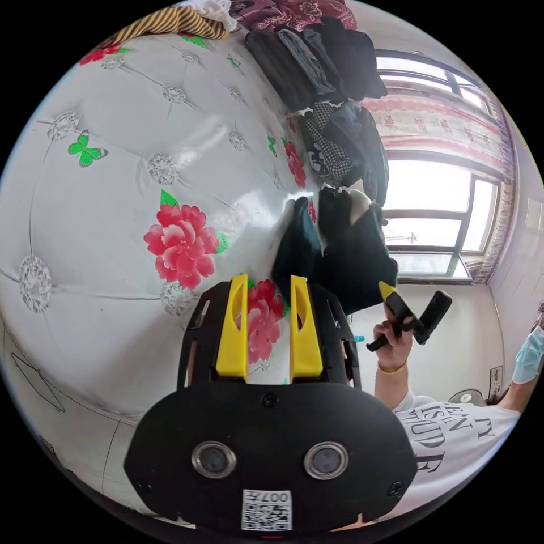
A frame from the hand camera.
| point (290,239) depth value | 32.1 centimetres. |
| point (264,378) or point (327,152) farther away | Point (327,152). |
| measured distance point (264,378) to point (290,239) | 27.4 centimetres. |
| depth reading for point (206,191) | 16.0 centimetres. |
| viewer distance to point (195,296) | 15.0 centimetres. |
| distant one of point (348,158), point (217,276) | Point (348,158). |
